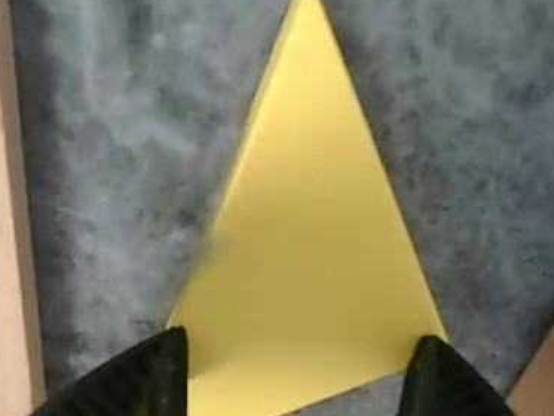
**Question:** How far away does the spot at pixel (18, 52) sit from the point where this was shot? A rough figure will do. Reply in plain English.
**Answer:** Roughly 11 centimetres.

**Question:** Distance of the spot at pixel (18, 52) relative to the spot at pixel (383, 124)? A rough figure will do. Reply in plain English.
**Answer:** Roughly 6 centimetres.

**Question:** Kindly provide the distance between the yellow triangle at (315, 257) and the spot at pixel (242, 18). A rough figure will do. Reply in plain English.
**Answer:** Looks like 4 centimetres.

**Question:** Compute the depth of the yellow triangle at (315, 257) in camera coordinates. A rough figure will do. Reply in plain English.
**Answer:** About 11 centimetres.

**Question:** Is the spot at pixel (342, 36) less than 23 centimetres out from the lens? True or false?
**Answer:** true

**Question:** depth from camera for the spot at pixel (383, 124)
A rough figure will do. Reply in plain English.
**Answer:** I'd say 11 centimetres.

